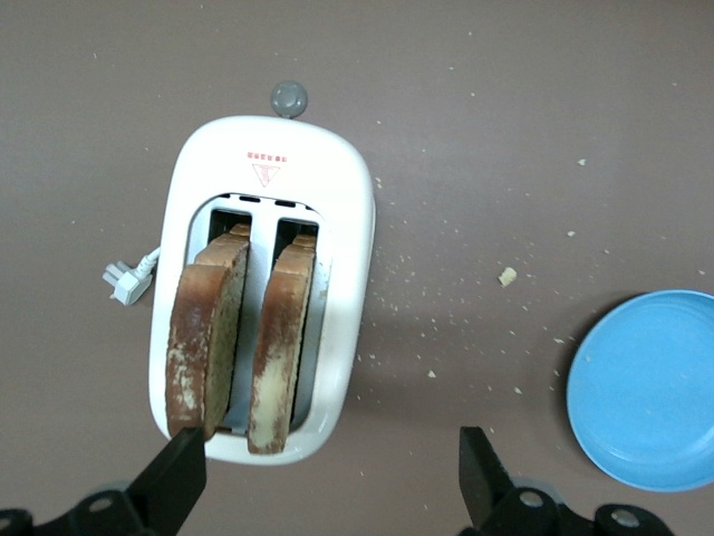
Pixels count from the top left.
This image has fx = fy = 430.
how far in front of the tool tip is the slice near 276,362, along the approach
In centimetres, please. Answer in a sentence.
The gripper's remaining advance to be level with the slice near 276,362 is 3.3 centimetres.

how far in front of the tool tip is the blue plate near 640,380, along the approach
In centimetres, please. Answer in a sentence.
The gripper's remaining advance to be level with the blue plate near 640,380 is 26.0 centimetres.

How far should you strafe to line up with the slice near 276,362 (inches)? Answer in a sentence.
The left/right gap between the gripper fingers and the slice near 276,362 measures 1.1 inches left.

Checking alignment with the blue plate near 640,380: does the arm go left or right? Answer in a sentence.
To reach the blue plate near 640,380, the hand has to go right.

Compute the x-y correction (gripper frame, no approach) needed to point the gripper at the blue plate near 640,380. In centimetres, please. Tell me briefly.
Move 29.0 centimetres right and 6.8 centimetres down.

